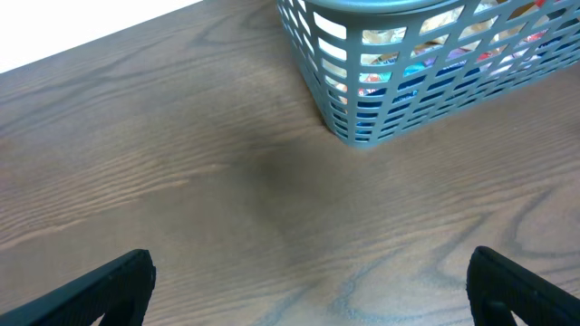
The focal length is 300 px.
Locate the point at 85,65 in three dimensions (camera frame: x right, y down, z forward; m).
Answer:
(-0.377, -0.178, 0.532)

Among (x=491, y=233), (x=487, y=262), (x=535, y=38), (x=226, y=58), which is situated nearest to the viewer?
(x=487, y=262)

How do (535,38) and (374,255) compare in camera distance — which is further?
(374,255)

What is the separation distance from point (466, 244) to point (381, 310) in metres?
0.125

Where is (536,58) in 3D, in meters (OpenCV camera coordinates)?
(0.254, -0.108, 0.301)

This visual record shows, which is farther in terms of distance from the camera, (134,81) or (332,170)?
(134,81)

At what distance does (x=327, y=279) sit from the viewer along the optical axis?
0.346 m

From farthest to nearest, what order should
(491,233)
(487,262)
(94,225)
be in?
(94,225) → (491,233) → (487,262)

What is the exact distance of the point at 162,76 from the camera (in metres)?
0.500

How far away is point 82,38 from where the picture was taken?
54.8cm

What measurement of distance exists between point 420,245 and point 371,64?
238 millimetres

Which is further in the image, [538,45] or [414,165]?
[414,165]

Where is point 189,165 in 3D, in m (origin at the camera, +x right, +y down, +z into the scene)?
(-0.148, 0.003, 0.427)

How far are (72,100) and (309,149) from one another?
42.5 cm

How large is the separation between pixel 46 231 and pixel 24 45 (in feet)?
1.165

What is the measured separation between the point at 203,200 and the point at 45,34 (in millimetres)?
442

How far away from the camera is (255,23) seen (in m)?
0.521

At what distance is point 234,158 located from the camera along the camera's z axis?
16.63 inches

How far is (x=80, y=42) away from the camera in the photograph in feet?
1.816

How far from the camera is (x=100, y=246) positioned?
396 mm

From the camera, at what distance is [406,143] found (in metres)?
0.398

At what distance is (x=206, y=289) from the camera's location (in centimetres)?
35.9

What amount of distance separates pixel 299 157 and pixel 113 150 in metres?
0.290
